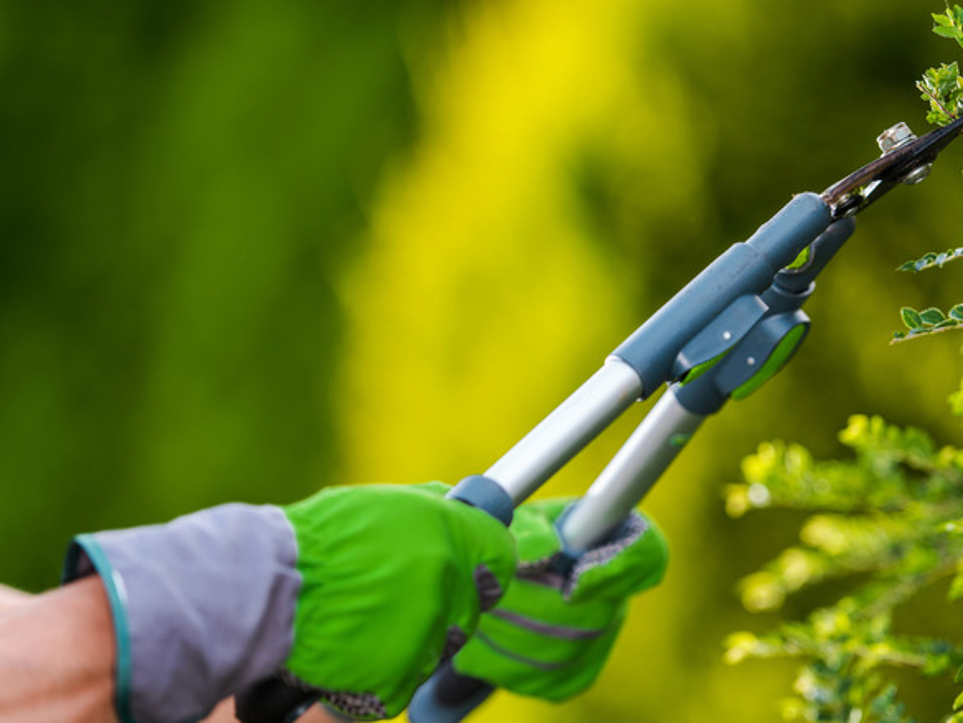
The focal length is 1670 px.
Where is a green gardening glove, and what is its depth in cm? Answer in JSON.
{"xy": [561, 606], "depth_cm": 85.0}
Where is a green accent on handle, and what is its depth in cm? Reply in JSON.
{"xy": [772, 362], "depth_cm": 72.3}
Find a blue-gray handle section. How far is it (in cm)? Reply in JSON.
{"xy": [723, 288], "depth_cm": 68.5}
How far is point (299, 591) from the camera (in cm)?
64.6
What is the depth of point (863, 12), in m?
1.137
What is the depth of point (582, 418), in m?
0.677
